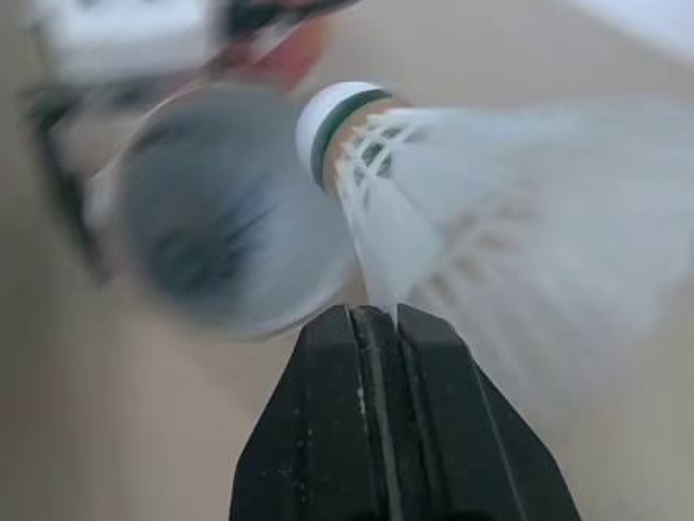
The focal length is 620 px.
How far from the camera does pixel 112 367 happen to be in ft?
0.81

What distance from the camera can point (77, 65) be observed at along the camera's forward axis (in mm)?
181

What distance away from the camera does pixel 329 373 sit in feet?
0.23

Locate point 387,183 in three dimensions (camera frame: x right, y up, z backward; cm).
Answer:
(0.8, 1.6, -12.8)

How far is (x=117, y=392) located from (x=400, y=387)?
19.8 centimetres

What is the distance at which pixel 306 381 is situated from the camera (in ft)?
0.23

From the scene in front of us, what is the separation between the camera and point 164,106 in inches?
6.20

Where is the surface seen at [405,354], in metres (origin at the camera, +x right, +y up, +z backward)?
(0.007, -0.011, -0.074)

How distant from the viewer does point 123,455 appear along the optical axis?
0.22 meters

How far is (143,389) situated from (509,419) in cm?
20.3

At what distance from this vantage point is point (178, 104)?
0.16 m

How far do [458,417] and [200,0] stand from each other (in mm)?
166

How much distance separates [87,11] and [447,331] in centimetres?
16.2

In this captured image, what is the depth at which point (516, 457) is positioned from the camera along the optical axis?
0.209 ft

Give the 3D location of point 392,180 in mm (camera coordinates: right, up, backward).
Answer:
(9, 17, -129)

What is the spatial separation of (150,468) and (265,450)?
0.569ft

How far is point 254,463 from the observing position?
0.207 ft
